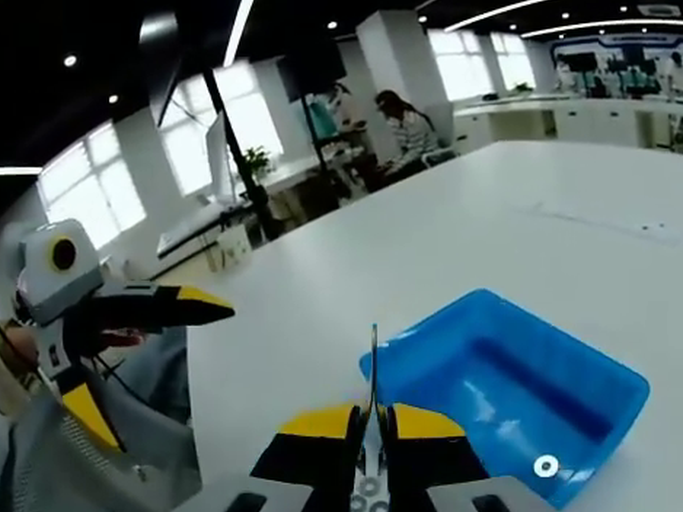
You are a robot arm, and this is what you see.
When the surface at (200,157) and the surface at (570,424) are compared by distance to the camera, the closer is the surface at (570,424).
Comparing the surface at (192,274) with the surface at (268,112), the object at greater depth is the surface at (268,112).
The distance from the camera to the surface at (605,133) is one hundred fifty-nine centimetres.
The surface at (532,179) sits fifty-six centimetres from the camera.
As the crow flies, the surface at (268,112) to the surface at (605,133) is four hundred fourteen centimetres.
